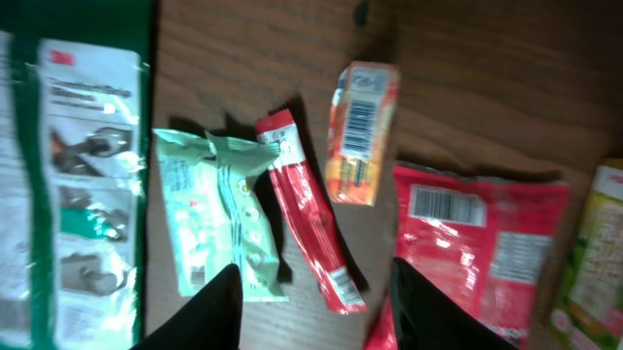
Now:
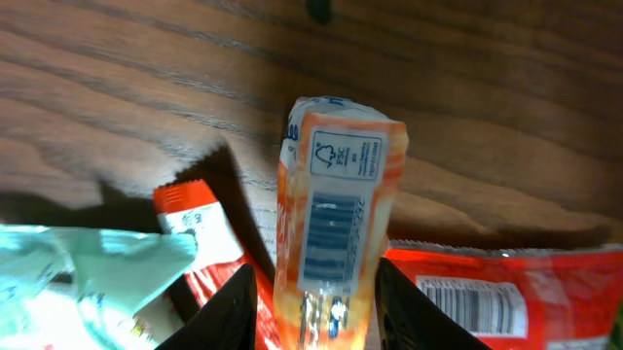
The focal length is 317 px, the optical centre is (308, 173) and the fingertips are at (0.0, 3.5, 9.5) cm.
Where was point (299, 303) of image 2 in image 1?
[339, 164]
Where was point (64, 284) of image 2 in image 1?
[210, 160]
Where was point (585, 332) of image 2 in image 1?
[527, 230]
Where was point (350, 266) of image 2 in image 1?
[368, 142]
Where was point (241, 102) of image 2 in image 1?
[312, 72]
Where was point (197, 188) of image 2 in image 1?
[284, 114]
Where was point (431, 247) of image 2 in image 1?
[424, 168]
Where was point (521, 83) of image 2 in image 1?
[485, 65]
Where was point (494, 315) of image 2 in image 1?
[462, 211]
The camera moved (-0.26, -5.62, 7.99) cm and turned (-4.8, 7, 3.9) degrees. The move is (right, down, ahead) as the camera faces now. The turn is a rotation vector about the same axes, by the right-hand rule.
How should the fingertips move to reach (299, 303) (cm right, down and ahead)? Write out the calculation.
Match in image 1: (339, 164)
Lens distortion: small
Corrected for the turn = (339, 164) rotated by (4.8, -7, -3.9) degrees = (299, 137)
Parallax in y = 137 - 303 = -166 px
Pixels from centre = 137 - 173 = -36 px
Depth = (focal length * move down - pixels from centre * move ahead) / parallax = (317 * (-5.62) - (-36) * 7.99) / (-166) = (-1781.54 - (-287.64)) / (-166) = -1493.9 / (-166) = 9.0 cm
Right of the camera = (x - centre x) * depth / focal length = (299 - 308) * 9.0 / 317 = -0.3 cm
Down from the camera = (y - centre y) * depth / focal length = (303 - 173) * 9.0 / 317 = 3.7 cm
Offset = (right, down, depth) - fingertips = (-0.3, 3.7, 9.0) - (0.0, 3.5, 9.5) = (-0.3, 0.2, -0.5) cm
Between the fingers? yes
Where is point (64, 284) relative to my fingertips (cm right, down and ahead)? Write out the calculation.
Match in image 1: (210, 160)
Lens distortion: small
Corrected for the turn = (210, 160) rotated by (4.8, -7, -3.9) degrees = (163, 140)
Parallax in y = 140 - 284 = -144 px
Pixels from centre = 140 - 173 = -33 px
Depth = (focal length * move down - pixels from centre * move ahead) / parallax = (317 * (-5.62) - (-33) * 7.99) / (-144) = (-1781.54 - (-263.67)) / (-144) = -1517.87 / (-144) = 10.5 cm
Right of the camera ≈ -8.2 cm
Down from the camera ≈ 3.8 cm
Offset = (right, down, depth) - fingertips = (-8.2, 3.8, 10.5) - (0.0, 3.5, 9.5) = (-8.2, 0.3, 1.0) cm
Between the fingers? no
